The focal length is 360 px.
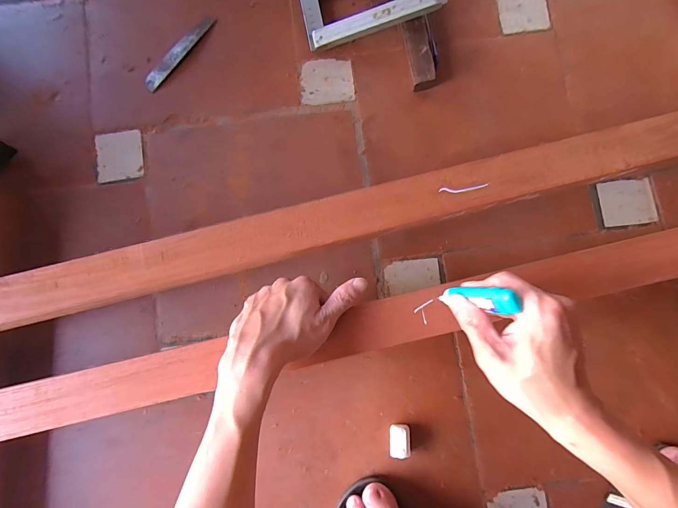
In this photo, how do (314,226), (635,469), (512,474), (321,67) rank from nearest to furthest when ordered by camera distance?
(635,469), (314,226), (512,474), (321,67)

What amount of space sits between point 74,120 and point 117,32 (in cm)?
14.8

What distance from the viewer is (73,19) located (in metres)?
0.539

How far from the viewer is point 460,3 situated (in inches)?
20.59

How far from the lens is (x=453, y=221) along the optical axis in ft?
1.560

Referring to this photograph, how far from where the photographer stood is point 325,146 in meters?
0.504

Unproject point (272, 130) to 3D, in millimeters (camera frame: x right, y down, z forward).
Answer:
(-95, -176, 506)

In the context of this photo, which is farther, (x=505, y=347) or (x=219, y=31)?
(x=219, y=31)

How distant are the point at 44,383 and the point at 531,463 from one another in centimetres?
55.8

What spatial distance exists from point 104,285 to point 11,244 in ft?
0.645

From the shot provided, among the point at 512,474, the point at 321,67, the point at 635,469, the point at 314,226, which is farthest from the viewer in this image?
the point at 321,67

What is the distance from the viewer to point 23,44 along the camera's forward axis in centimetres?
54.2

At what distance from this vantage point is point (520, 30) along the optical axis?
1.691 feet

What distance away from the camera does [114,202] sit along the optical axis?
49.4cm

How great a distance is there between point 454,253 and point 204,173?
0.356 metres

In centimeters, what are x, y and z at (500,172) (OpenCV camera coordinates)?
(17.5, -8.9, 38.5)

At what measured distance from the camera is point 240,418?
0.941 feet

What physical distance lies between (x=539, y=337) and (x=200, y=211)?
41.1cm

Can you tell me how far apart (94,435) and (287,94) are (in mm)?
517

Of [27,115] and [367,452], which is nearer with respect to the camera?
[367,452]

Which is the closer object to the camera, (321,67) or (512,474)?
(512,474)

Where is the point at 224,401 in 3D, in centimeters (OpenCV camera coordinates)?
(-9.6, 12.4, 30.1)

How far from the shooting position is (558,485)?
17.20 inches
